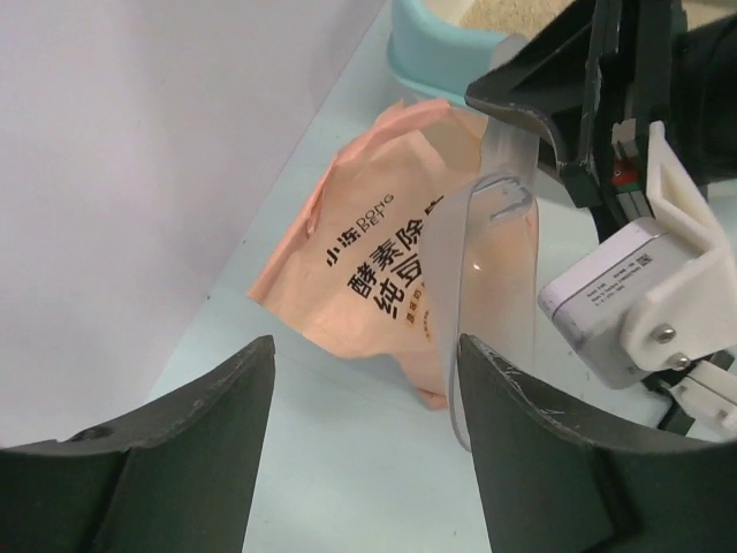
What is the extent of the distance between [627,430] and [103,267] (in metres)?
0.533

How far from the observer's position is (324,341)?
33.7 centimetres

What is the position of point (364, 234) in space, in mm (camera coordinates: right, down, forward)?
(-6, -34, 333)

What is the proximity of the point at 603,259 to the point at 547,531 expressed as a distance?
3.36 inches

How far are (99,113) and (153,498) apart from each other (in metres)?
0.465

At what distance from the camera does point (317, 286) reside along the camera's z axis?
32.3 centimetres

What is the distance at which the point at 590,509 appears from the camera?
61 millimetres

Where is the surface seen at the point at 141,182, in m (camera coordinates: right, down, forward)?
(-0.251, -0.106, 0.484)

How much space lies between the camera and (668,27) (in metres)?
0.151

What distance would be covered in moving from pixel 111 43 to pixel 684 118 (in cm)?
46.0

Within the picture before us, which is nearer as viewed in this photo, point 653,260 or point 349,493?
point 653,260

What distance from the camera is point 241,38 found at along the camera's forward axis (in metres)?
0.520

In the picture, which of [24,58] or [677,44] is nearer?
[677,44]

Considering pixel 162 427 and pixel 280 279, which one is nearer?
pixel 162 427

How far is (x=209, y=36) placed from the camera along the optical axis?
486 millimetres

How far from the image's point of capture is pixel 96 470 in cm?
5.0

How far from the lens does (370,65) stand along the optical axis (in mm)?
679
